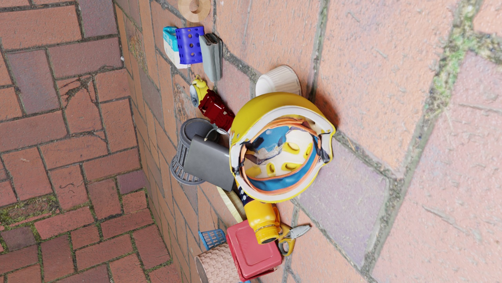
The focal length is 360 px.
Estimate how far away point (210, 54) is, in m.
1.09
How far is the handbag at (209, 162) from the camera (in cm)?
115.2
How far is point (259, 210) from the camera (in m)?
0.97
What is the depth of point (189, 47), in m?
1.15
